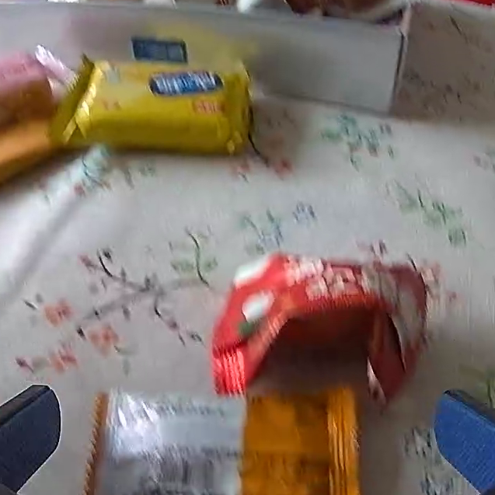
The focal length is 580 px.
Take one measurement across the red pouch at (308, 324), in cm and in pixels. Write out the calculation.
Physical size ≈ 6.4 cm
Edges: (215, 324), (425, 326)
Size in the image = √((425 - 215)² + (326 - 324)²) = 210 px
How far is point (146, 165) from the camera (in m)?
0.25
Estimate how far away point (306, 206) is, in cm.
23.2
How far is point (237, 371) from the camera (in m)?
0.16
